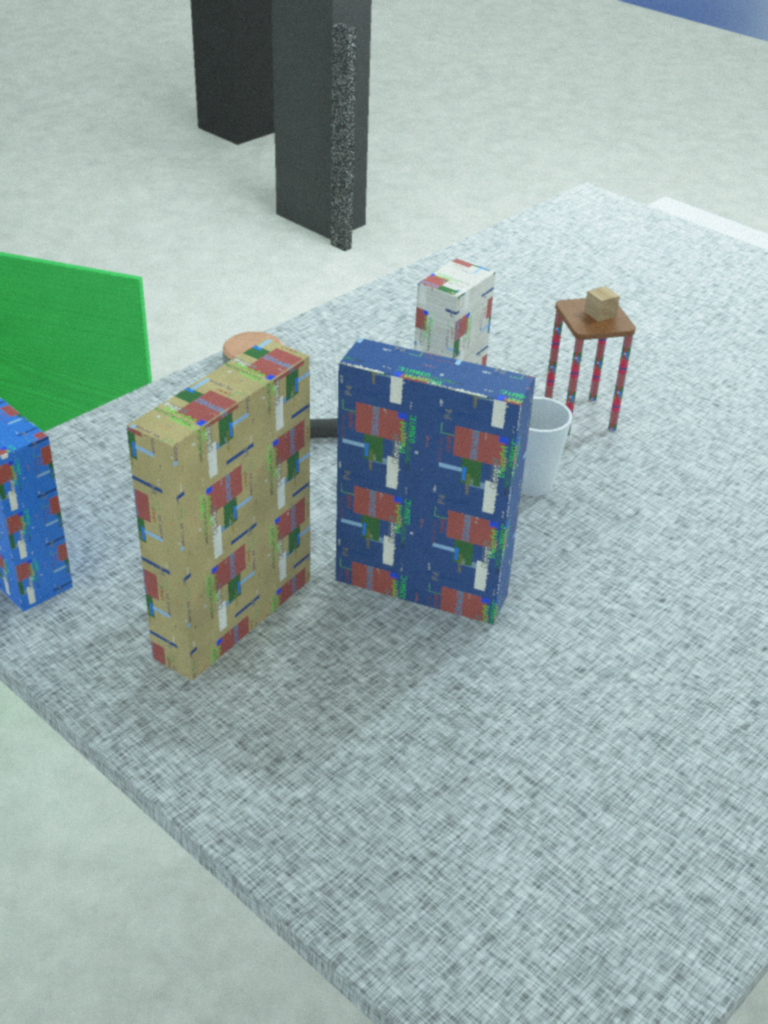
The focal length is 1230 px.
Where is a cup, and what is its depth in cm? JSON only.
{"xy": [544, 445], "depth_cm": 145.7}
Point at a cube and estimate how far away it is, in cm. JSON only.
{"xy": [601, 303], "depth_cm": 153.4}
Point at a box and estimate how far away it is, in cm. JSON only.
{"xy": [455, 312], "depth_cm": 159.5}
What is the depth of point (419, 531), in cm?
129.1
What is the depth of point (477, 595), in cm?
131.3
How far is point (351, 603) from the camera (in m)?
1.349
